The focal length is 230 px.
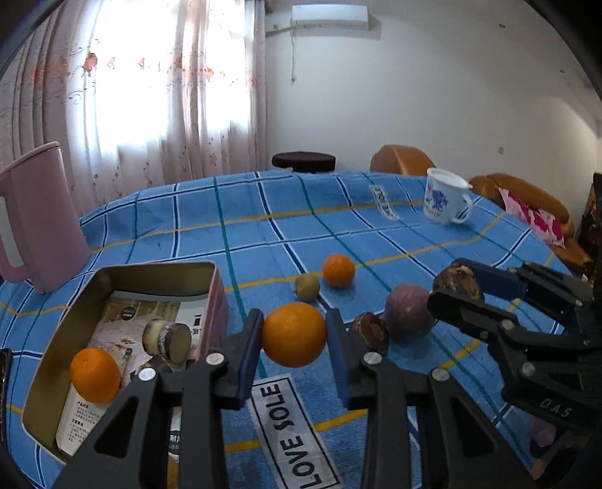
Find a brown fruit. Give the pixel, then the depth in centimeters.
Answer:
(371, 331), 16.4 centimeters

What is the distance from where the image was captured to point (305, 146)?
7.670ft

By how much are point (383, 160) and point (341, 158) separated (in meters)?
0.901

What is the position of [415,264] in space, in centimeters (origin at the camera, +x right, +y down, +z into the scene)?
(16.1, 1.0, 27.6)

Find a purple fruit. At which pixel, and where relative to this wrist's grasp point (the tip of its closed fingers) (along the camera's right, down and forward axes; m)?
(408,314), offset (0.089, 0.010, 0.029)

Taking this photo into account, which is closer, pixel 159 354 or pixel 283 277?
pixel 159 354

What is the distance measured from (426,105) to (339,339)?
107.62 inches

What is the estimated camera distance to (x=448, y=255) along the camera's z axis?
0.968 feet

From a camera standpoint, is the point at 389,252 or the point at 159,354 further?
the point at 389,252

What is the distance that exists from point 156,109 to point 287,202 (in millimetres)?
1161

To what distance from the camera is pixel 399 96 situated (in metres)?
1.798

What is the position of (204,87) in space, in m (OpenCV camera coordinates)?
(-0.612, -1.151, 1.159)

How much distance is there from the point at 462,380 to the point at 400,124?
2.571 m

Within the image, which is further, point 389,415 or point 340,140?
point 340,140

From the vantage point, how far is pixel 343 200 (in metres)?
0.415

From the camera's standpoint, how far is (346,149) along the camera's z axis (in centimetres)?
225.4

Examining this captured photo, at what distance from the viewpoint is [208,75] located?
46.43 inches

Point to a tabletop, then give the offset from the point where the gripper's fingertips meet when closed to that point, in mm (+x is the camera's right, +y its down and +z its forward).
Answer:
(263, 233), offset (-45, -70, 210)

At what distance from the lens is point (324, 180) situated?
41.7cm

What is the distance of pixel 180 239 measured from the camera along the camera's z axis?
324mm

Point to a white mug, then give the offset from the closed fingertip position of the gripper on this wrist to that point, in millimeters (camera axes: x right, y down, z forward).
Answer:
[444,199], offset (297, -148, 245)

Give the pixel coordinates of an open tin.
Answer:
(216,290)

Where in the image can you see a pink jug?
(34, 218)
